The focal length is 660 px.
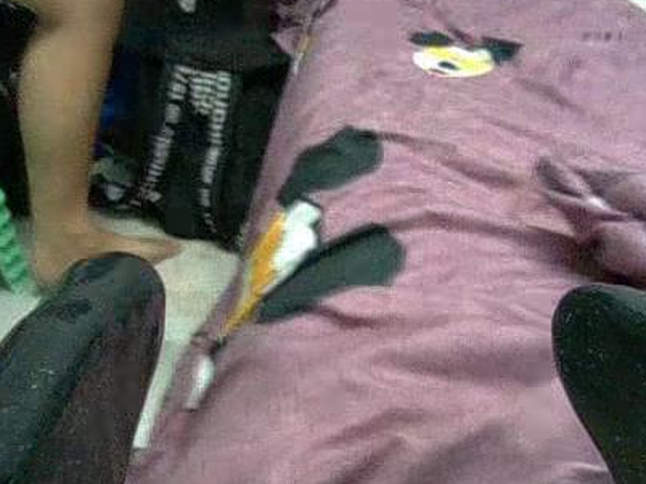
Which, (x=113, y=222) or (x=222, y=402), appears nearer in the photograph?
(x=222, y=402)

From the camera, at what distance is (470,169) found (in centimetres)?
47.8

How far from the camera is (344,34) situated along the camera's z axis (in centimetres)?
79.3

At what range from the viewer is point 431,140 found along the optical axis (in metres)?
0.505

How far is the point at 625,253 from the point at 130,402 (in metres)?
0.271

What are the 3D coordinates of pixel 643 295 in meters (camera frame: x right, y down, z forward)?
(0.044, 0.007, 0.088)

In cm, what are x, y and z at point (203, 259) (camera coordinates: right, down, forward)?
(-20.0, 3.0, 108.6)

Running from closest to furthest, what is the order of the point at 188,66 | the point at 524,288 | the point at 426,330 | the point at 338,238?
1. the point at 426,330
2. the point at 524,288
3. the point at 338,238
4. the point at 188,66

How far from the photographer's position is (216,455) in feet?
0.917

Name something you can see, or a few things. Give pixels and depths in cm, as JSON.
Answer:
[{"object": "black bag", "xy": [193, 139], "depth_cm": 108.4}]

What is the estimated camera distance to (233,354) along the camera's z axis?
0.366 m

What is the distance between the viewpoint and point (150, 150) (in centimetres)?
109.4

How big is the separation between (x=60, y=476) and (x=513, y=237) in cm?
36.6

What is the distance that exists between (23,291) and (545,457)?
948 millimetres

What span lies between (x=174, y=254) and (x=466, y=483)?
0.918m

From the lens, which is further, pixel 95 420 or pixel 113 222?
pixel 113 222

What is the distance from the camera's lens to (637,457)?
0.081 meters

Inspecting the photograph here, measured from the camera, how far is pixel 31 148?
89.8 cm
